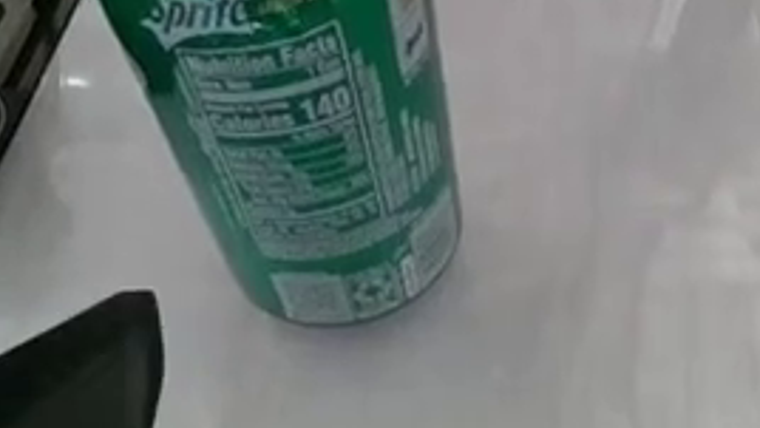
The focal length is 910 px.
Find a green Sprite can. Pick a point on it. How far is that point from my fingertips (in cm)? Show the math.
Where the fingertips would meet: at (483, 338), depth ≈ 10.9 cm
Green Sprite can: at (290, 58), depth ≈ 16.5 cm
Ahead = object depth - fingertip depth = 16.5 - 10.9 = 5.6 cm
Right of the fingertips ≈ -2.9 cm
Down from the fingertips ≈ -4.1 cm
Straight-line distance = sqrt(ahead^2 + right^2 + down^2) = sqrt(5.6^2 + (-2.9)^2 + (-4.1)^2) = 7.5 cm
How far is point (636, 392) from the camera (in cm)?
22.2
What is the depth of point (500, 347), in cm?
23.5
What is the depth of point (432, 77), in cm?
19.4
